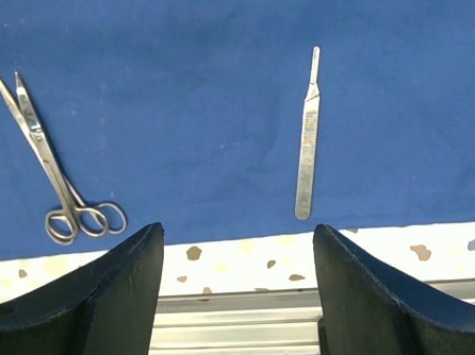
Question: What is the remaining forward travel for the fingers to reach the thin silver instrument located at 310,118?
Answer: 12.7 cm

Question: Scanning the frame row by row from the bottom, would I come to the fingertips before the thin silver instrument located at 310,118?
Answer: yes

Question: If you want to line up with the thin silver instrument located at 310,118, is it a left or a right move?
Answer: right

